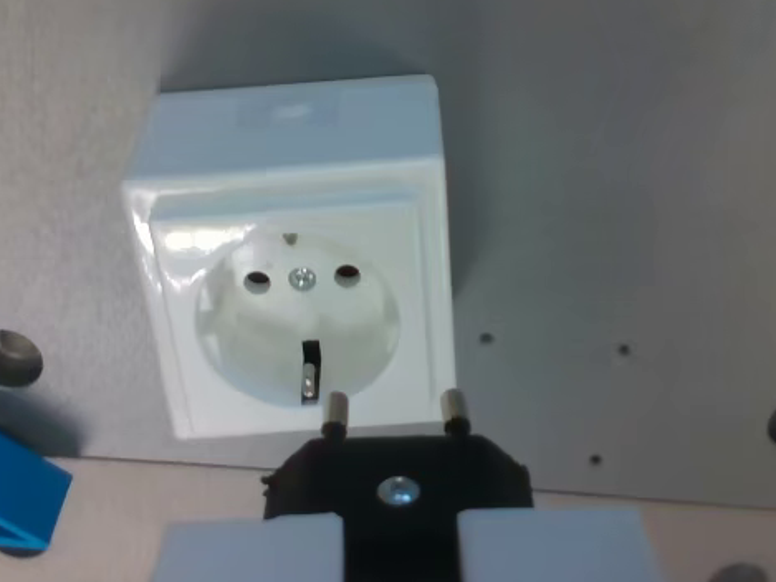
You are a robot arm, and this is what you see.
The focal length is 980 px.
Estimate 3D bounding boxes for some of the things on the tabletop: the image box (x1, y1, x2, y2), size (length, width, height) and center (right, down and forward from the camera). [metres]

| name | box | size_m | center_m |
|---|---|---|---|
| white power socket | [122, 76, 455, 438] | [0.060, 0.060, 0.051] | [-0.017, -0.010, 0.214] |

